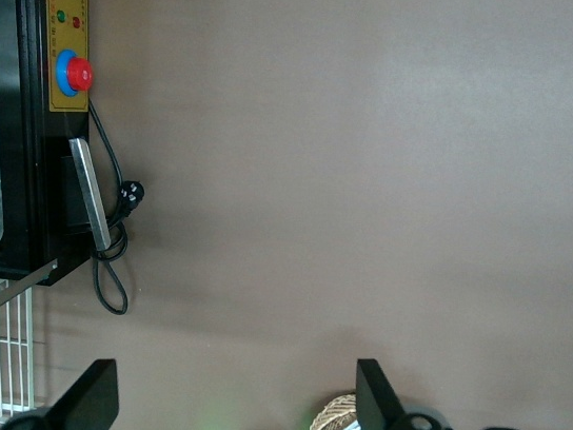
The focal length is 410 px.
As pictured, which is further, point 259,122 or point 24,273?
point 259,122

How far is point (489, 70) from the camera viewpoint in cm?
55.0

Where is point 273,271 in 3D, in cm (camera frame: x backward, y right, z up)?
(-63.0, -2.1, -8.7)

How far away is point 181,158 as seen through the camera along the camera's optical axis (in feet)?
1.953

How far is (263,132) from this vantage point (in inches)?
22.86

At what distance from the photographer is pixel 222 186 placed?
60.2 cm

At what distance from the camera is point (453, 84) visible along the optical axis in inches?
21.90

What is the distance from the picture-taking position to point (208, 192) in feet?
1.987

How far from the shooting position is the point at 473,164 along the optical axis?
22.84 inches

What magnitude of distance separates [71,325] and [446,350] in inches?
24.30

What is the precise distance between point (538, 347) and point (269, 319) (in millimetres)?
427

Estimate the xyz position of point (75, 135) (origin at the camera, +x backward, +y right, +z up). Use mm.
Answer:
(-549, -287, 108)

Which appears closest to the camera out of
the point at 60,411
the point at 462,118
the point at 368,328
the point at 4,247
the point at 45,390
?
the point at 60,411

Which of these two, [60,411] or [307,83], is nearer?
[60,411]

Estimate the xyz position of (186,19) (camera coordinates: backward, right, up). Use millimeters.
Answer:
(-551, -135, 265)

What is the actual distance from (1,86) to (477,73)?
0.585 meters

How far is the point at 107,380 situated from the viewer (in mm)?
126

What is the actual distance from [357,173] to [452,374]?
0.367 metres

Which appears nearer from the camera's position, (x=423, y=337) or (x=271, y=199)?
(x=271, y=199)

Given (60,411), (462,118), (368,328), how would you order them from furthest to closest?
(368,328), (462,118), (60,411)

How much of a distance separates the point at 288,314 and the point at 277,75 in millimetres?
360

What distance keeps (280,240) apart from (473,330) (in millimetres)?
334

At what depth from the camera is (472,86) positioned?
0.556 metres
